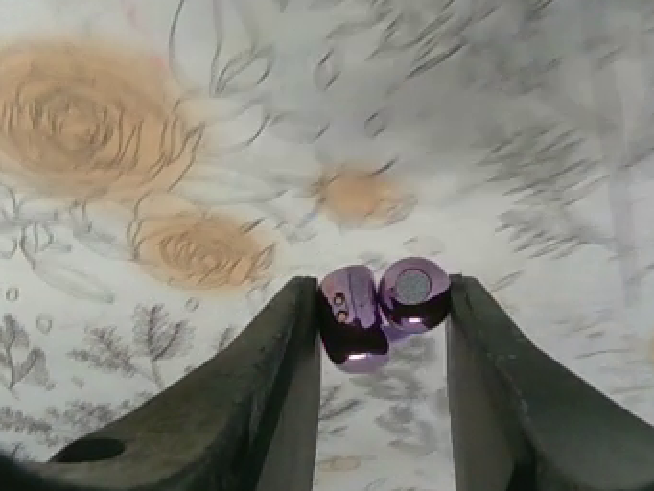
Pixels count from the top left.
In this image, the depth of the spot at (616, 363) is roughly 226 mm.
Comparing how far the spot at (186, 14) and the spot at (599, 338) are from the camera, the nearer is the spot at (186, 14).
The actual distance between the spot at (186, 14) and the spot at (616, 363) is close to 155 mm.
